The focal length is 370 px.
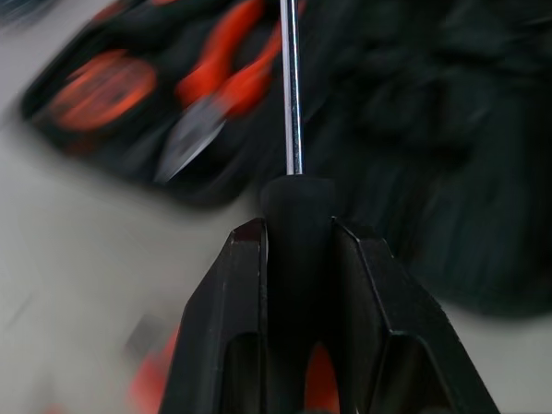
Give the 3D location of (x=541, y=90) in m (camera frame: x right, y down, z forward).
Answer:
(0.138, -0.061, 0.190)

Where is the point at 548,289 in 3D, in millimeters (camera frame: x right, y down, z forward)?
(108, 33, 144)

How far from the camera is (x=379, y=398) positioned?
0.061 m

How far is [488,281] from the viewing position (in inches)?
5.69

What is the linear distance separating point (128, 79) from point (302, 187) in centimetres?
14.9

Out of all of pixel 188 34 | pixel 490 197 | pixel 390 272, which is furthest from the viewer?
pixel 188 34

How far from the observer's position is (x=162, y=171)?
17.0 cm

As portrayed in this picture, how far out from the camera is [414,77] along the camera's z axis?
19.3cm

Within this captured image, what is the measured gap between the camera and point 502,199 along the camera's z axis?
6.43 inches

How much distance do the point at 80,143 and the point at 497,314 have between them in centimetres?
20.3

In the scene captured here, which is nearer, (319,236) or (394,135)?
(319,236)

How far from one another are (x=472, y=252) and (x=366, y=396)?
11.0cm

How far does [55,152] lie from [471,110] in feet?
0.685

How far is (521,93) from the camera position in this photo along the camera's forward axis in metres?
0.194

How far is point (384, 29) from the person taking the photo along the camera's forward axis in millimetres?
214

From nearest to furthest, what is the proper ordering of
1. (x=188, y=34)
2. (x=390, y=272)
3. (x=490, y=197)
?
(x=390, y=272) < (x=490, y=197) < (x=188, y=34)

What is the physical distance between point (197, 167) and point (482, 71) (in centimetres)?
16.1

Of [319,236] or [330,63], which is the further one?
[330,63]

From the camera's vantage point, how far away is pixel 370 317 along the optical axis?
0.202 ft

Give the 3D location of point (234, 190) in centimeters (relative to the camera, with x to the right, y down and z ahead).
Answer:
(-1.9, -0.8, 16.9)

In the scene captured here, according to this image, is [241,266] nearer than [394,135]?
Yes

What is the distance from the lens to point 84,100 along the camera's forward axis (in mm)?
188

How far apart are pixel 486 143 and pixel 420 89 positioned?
42 mm
